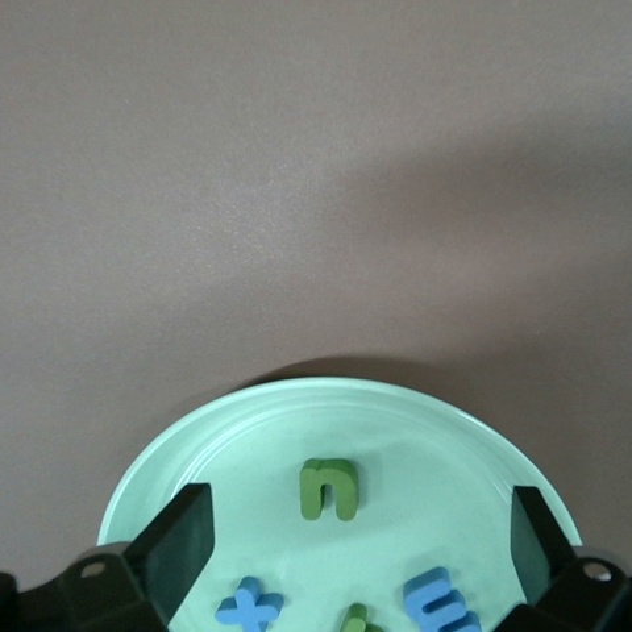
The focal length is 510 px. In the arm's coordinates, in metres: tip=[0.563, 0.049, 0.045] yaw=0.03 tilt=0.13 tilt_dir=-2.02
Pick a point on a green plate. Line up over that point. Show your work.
Green plate: pixel (429, 436)
Spot straight below the gripper: (375, 449)
Offset right in the image ≈ 0.022 m
Offset up in the image ≈ 0.006 m
Image right, in the arm's axes = (cos(yaw), sin(yaw)) = (cos(0.03), sin(0.03)) = (1.000, 0.030)
Image up, in the arm's axes = (-sin(yaw), cos(yaw)) = (-0.030, 1.000)
Move = offset right × image right + offset up × image up = 0.022 × (1.000, 0.030) + 0.006 × (-0.030, 1.000) = (0.022, 0.007) m
Target = tip + move = (0.563, 0.049) + (0.022, 0.007) = (0.585, 0.056) m
Distance to move = √(0.022² + 0.007²) = 0.023 m
Lined up already (within 0.02 m)? 0.023 ≥ 0.02, so no
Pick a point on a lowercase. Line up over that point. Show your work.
Lowercase: pixel (327, 469)
Spot straight below the gripper: (375, 449)
Offset right in the image ≈ -0.019 m
Offset up in the image ≈ -0.005 m
Image right, in the arm's axes = (cos(yaw), sin(yaw)) = (cos(0.03), sin(0.03)) = (1.000, 0.030)
Image up, in the arm's axes = (-sin(yaw), cos(yaw)) = (-0.030, 1.000)
Move = offset right × image right + offset up × image up = -0.019 × (1.000, 0.030) + (-0.005) × (-0.030, 1.000) = (-0.019, -0.006) m
Target = tip + move = (0.563, 0.049) + (-0.019, -0.006) = (0.544, 0.043) m
Distance to move = √((-0.019)² + (-0.006)²) = 0.01992 m
Lined up already (within 0.02 m)? 0.01992 < 0.02, so yes
